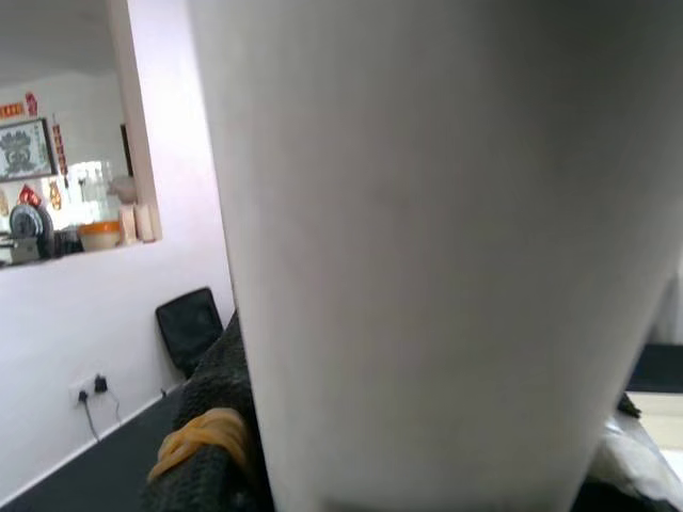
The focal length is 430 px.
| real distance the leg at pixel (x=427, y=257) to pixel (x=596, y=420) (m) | 0.040 |
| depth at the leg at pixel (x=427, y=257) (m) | 0.049 |
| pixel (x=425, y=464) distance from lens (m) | 0.061 |
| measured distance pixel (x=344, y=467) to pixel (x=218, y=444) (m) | 0.019 |
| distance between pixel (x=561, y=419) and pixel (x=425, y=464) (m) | 0.020 |
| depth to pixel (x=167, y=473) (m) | 0.059 |
